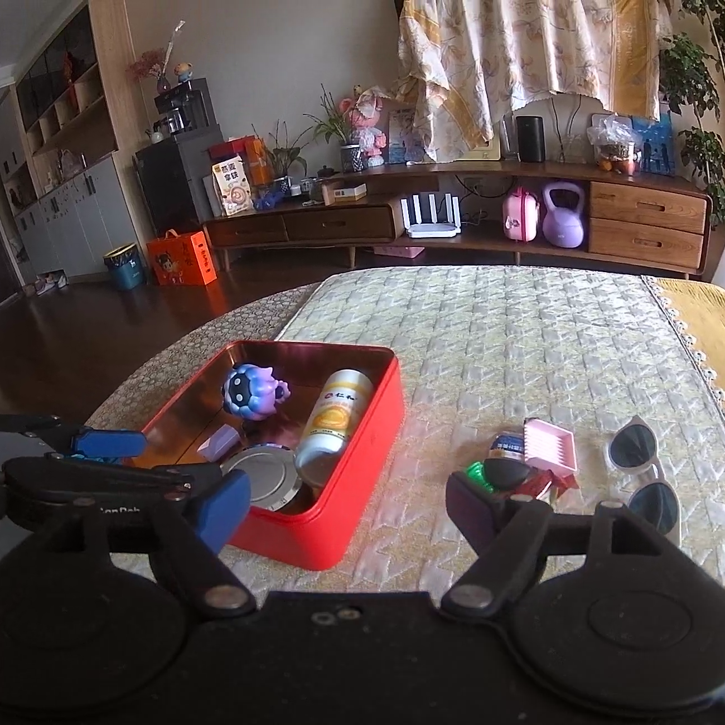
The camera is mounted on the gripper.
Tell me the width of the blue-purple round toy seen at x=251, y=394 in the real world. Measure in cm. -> 6.0 cm
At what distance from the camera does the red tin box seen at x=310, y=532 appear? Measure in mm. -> 232 mm
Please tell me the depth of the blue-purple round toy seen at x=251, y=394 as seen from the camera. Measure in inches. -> 14.2 in
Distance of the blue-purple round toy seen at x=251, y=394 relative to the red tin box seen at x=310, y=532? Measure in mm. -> 162 mm
